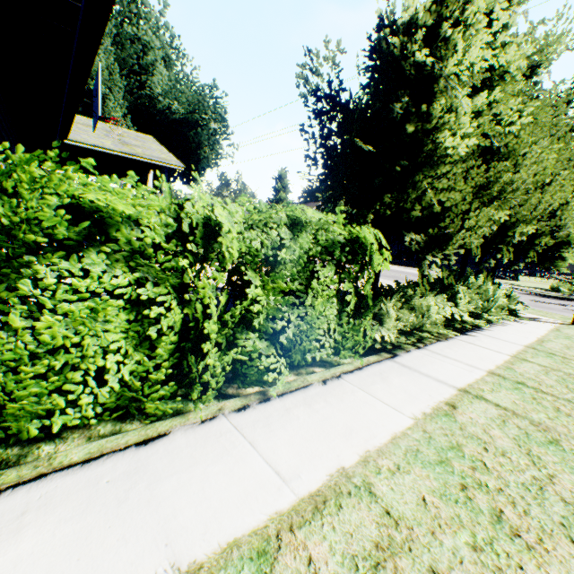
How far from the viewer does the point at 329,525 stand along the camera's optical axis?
1933 millimetres

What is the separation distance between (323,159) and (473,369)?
435cm

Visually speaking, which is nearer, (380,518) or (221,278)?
(380,518)

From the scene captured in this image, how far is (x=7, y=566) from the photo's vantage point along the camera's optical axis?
4.99 feet

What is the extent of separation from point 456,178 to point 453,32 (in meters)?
2.14

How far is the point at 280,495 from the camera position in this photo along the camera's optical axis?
6.95 ft

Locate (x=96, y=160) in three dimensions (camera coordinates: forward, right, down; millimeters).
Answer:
(13930, -9250, -6116)

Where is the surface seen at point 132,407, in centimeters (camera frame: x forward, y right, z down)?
(251, -135, 105)

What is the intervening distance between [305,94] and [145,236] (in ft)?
12.0

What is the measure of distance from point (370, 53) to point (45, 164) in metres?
5.32

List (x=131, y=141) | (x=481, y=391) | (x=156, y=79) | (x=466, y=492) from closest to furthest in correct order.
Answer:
(x=466, y=492) < (x=481, y=391) < (x=131, y=141) < (x=156, y=79)

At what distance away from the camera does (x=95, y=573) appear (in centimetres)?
153

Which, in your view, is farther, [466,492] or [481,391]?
[481,391]

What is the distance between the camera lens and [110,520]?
5.94 feet

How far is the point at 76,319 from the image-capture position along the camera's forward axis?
6.99 ft

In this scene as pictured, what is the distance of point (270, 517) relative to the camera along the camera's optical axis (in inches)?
76.5

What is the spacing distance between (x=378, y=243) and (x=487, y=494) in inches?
172

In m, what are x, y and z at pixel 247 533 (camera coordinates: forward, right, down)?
(1.83, -0.25, 1.57)

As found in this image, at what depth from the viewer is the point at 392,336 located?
17.4 feet

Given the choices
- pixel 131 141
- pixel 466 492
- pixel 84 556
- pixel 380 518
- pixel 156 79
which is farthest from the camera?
pixel 156 79

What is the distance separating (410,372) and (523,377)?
6.75ft

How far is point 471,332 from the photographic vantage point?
24.0 ft

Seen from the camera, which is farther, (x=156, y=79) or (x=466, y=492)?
(x=156, y=79)
